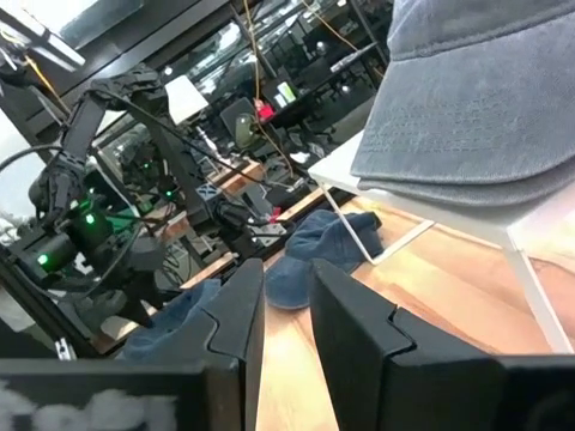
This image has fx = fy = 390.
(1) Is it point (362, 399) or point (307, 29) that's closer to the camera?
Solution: point (362, 399)
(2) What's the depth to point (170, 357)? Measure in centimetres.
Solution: approx. 5.6 cm
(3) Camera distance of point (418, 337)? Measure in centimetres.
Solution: approx. 6.6 cm
